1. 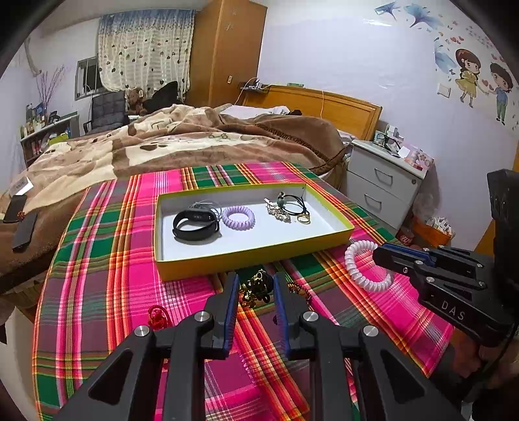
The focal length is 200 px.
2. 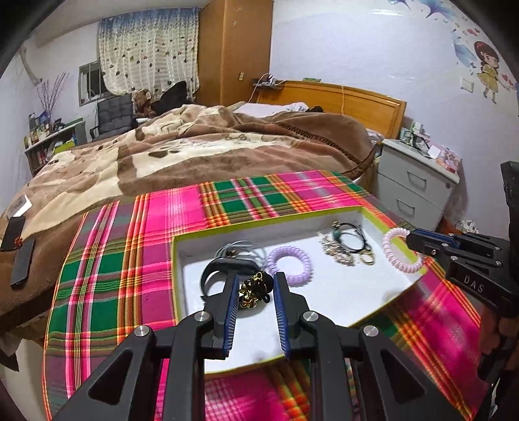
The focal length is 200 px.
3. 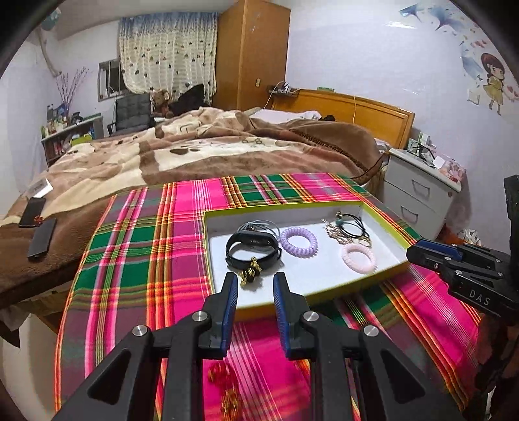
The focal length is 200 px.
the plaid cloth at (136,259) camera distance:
0.222 meters
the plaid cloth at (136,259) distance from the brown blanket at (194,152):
0.604 meters
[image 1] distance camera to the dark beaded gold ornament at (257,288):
0.122 meters
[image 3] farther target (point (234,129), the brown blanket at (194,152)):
Point (234,129)
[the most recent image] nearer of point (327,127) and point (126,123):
Point (327,127)
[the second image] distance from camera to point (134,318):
0.156 meters
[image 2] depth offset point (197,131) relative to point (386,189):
0.138 meters
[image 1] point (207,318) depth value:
0.075 meters
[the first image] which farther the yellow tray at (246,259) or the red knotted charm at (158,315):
The yellow tray
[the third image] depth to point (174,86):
1.877 meters
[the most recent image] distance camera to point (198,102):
2.050 meters
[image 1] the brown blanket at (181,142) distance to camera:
0.797 meters
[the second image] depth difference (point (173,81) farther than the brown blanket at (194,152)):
1.151 meters
